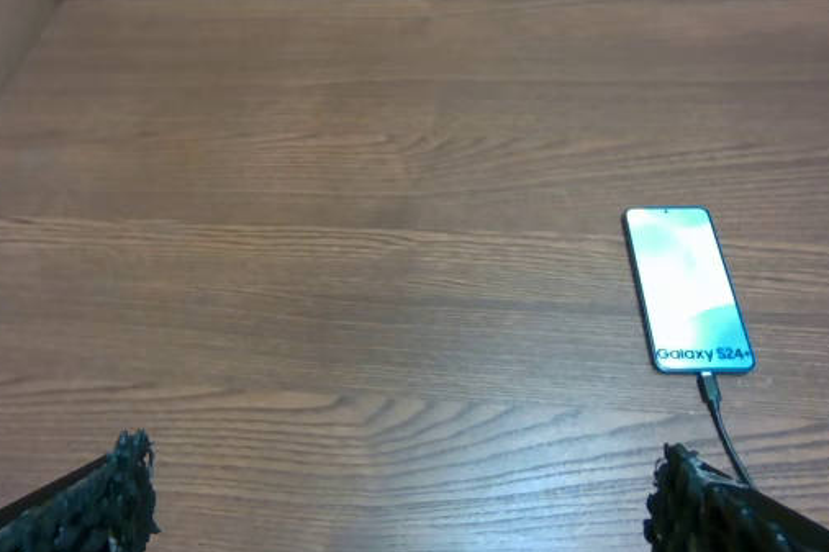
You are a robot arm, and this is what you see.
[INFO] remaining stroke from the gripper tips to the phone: 0.310 metres
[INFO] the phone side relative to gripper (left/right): right
